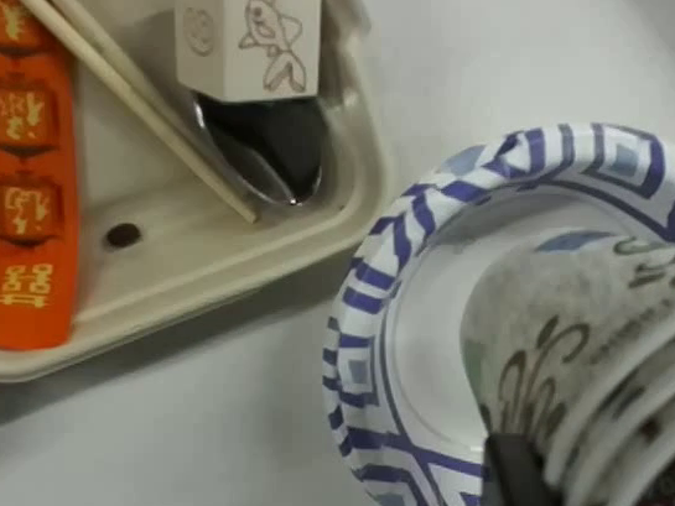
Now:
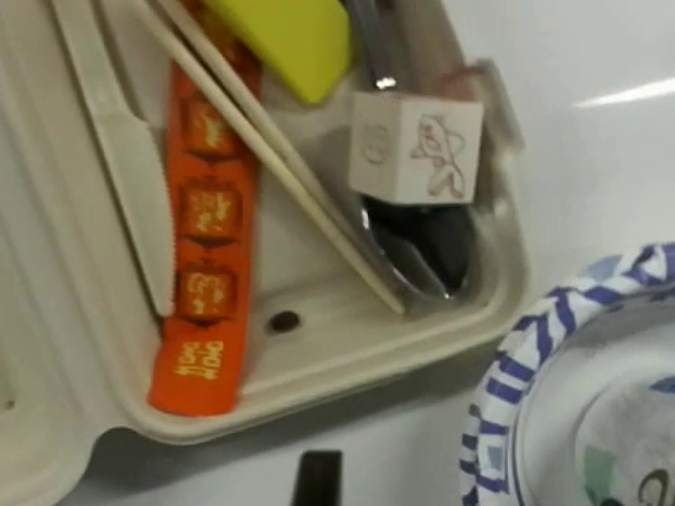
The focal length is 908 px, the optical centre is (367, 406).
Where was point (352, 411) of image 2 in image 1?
[205, 330]
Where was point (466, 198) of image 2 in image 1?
[309, 91]
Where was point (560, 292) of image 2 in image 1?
[417, 190]
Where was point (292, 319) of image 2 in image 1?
[132, 232]
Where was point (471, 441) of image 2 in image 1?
[331, 355]
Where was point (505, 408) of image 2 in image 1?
[365, 319]
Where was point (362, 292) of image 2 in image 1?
[206, 199]
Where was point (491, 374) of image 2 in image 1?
[348, 283]
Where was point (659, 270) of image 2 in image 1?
[522, 160]
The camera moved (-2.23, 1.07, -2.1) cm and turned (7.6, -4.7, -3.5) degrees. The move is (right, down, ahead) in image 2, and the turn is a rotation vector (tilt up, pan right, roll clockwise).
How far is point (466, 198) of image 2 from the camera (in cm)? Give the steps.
In image 1: (309, 91)
Lens distortion: small
Without the rotation = (309, 91) rotated by (-7.6, 4.7, 3.5) degrees = (399, 220)
Disparity in x = 399 - 466 = -67 px
Pixels from centre = 399 - 367 = 32 px
Depth = (focal length · move right - pixels from centre · move ahead) / disparity = (908 · (-2.23) - 32 · (-2.1)) / (-67) = (-2024.84 - (-67.2)) / (-67) = -1957.64 / (-67) = 29.2 cm
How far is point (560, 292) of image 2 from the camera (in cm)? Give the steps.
In image 1: (417, 190)
Lens distortion: small
Without the rotation = (417, 190) rotated by (-7.6, 4.7, 3.5) degrees = (500, 318)
Disparity in x = 500 - 560 = -60 px
Pixels from centre = 500 - 367 = 133 px
Depth = (focal length · move right - pixels from centre · move ahead) / disparity = (908 · (-2.23) - 133 · (-2.1)) / (-60) = (-2024.84 - (-279.3)) / (-60) = -1745.54 / (-60) = 29.1 cm
